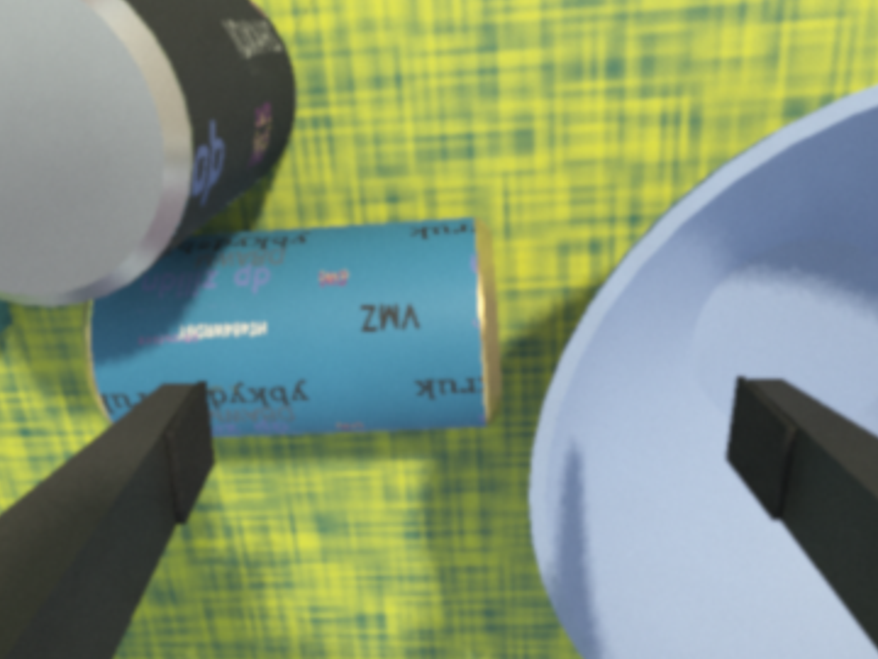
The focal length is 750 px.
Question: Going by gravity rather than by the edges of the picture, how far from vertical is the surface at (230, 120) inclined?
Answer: 0°

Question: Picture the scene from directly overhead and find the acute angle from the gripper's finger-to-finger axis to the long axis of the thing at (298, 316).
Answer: 4°

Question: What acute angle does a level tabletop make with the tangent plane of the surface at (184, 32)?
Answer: 90°

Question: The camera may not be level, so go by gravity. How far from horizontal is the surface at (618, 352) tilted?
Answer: 55°

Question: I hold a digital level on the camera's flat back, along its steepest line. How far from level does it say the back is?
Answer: 23°

